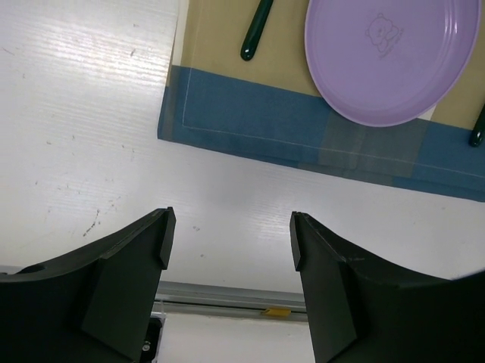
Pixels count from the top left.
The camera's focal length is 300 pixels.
<question>How far should the hand move laterally to line up with the plate seen at (384, 58)? Use millimetres. Just the number. Positive means right.</question>
<answer>169</answer>
<question>What's the approach-axis offset to the plate seen at (384, 58) from the fingertips? Use millimetres. Just the number.</question>
<answer>250</answer>
